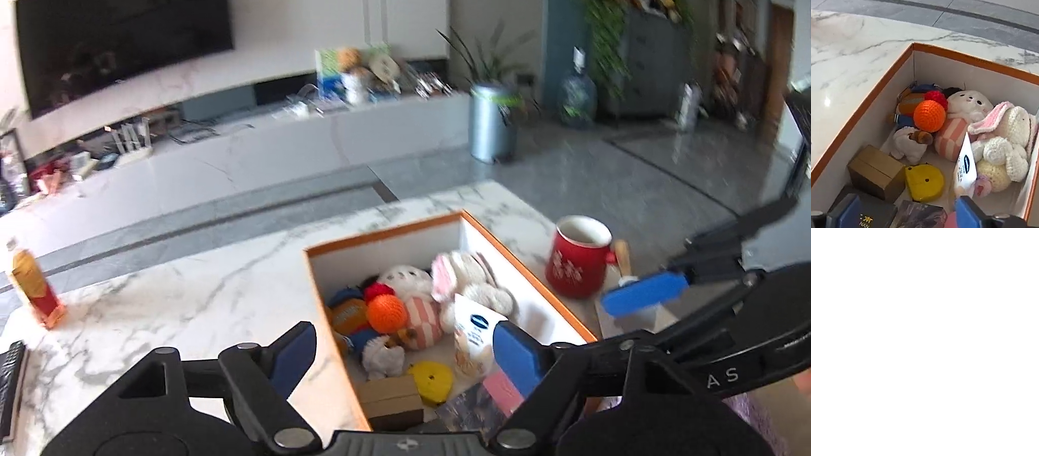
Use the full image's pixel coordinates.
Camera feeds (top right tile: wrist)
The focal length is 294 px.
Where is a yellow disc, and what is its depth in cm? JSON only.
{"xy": [924, 181], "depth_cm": 38.1}
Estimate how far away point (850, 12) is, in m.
1.62
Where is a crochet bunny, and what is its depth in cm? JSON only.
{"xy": [1004, 138], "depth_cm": 35.7}
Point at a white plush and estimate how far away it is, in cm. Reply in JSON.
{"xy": [967, 105], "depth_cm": 40.2}
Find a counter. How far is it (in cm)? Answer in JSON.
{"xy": [820, 64], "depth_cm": 59.5}
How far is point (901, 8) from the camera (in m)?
1.62
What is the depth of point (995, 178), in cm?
34.8
